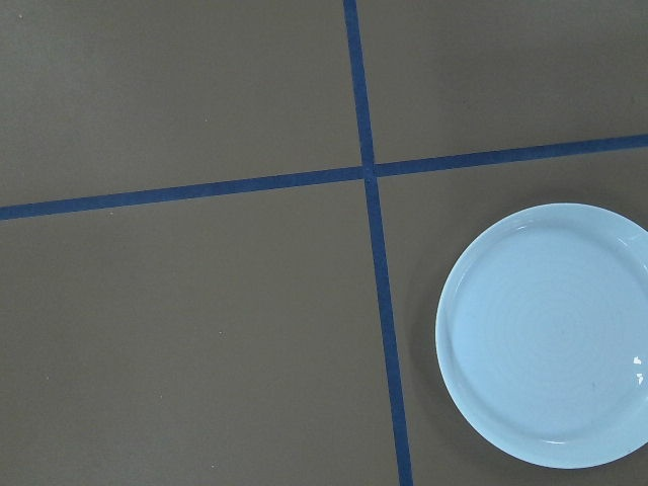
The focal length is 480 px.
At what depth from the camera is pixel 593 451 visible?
342mm

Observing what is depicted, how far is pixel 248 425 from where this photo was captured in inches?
14.00

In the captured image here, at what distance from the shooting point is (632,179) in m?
0.36

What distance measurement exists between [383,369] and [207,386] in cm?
13.2

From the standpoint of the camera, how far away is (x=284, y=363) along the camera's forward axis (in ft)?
1.17

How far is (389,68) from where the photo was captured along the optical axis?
36.3 centimetres

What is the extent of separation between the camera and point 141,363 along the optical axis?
0.36 metres

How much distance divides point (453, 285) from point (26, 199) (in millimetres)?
329

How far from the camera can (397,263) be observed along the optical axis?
358 millimetres

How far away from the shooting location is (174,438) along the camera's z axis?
1.170 ft

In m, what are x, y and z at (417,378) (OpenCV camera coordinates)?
(0.070, 0.094, 0.355)

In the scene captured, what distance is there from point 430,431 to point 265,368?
0.13m

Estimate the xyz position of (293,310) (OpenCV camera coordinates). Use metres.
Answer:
(-0.023, 0.044, 0.358)

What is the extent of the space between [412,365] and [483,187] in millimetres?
143

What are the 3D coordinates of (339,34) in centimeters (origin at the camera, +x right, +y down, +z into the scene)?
(1.2, -16.6, 36.5)

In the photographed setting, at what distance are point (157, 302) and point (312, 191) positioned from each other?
0.14m

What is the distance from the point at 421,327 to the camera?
0.36 meters

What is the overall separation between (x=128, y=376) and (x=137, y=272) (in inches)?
3.07
